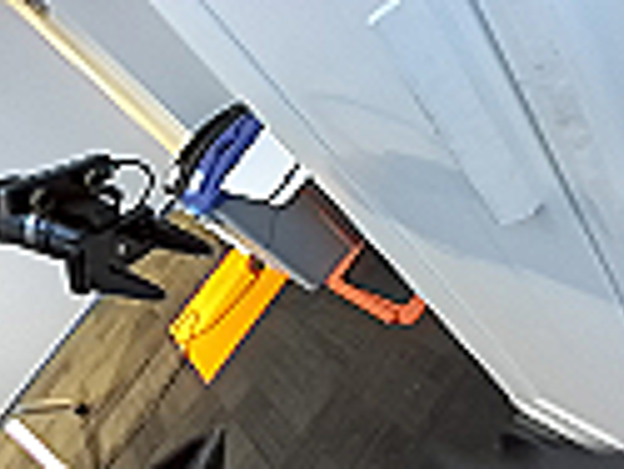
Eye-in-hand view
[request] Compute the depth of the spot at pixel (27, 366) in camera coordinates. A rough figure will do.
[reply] 77 inches
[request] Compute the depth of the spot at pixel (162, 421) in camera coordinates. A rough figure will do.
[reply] 74 inches
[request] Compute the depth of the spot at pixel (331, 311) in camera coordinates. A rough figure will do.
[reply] 66 inches
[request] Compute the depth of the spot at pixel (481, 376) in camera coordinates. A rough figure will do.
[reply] 47 inches
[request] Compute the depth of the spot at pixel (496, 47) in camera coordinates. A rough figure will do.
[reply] 11 inches
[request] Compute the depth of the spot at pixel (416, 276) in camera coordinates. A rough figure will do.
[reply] 30 inches
